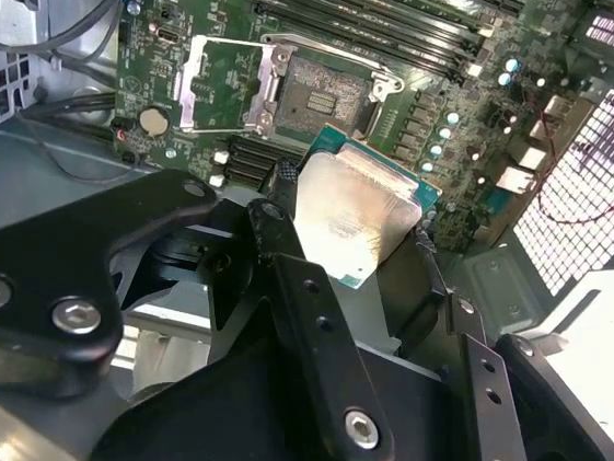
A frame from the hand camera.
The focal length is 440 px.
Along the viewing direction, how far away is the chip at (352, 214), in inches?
That's 6 in.

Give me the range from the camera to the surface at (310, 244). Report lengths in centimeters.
Estimated at 14 cm.

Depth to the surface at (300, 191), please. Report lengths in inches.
Somewhere near 5 in.

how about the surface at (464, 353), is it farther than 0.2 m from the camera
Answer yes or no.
no

